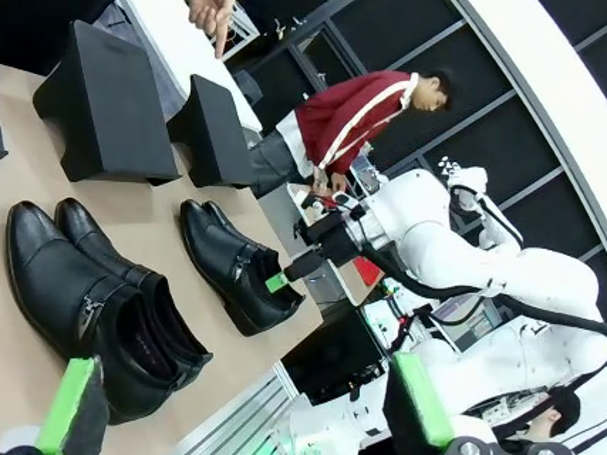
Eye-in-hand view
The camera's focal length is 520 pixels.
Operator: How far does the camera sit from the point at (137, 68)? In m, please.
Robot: 0.81m
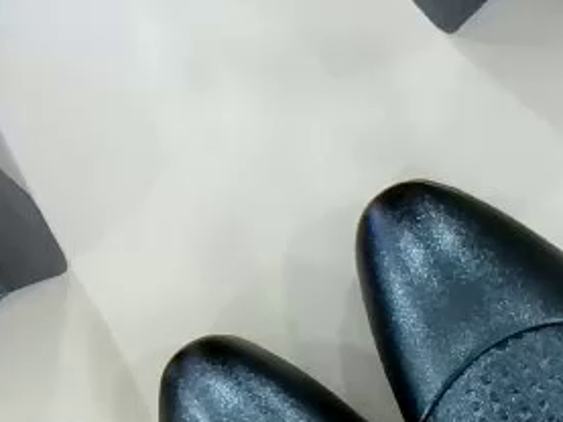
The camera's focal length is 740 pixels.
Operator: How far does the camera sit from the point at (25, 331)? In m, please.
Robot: 0.28m
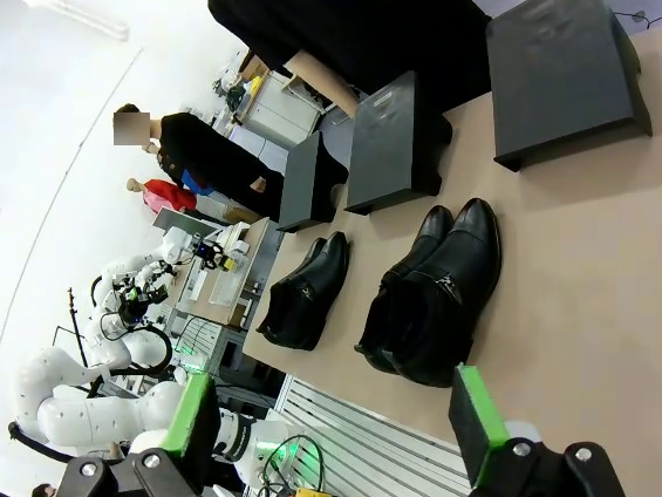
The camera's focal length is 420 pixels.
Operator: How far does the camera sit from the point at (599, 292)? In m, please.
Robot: 0.39m
